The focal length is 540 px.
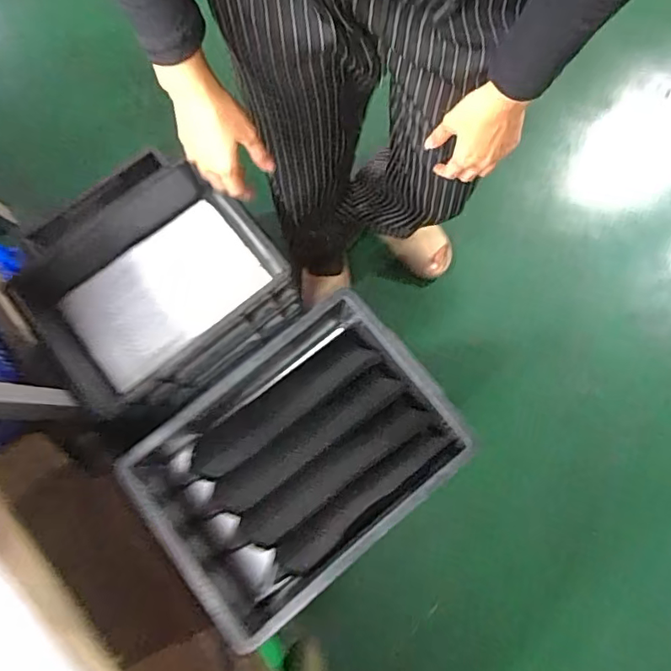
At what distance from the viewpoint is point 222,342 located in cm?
84.3

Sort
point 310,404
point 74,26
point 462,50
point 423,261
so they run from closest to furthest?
1. point 462,50
2. point 310,404
3. point 423,261
4. point 74,26

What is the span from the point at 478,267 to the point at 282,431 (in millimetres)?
763

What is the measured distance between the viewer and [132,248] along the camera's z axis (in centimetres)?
87.9

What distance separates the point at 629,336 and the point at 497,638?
27.56 inches

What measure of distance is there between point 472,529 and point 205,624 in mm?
599

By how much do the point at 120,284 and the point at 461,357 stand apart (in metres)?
0.738

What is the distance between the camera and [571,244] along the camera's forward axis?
4.146ft

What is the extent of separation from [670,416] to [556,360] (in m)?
0.264

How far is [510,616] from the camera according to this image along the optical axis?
1088mm

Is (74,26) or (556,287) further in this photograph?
(74,26)

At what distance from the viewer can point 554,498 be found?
1.160 metres

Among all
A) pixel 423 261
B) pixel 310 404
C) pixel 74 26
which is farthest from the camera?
pixel 74 26

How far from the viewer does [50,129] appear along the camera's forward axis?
5.034 ft

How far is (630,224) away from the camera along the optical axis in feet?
4.196

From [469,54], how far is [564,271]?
2.872ft

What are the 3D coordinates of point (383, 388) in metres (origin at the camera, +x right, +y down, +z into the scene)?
(0.061, 0.065, 0.673)

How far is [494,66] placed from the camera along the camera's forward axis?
0.487 meters

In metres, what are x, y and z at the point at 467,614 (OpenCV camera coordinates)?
(0.266, 0.561, 1.105)

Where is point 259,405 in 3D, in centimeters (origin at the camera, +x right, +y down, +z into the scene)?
(-9.7, 8.8, 68.8)

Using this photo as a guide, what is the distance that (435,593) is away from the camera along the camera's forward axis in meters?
1.117

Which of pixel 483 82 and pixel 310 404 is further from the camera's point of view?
pixel 310 404

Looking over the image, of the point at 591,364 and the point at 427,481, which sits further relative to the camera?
the point at 591,364
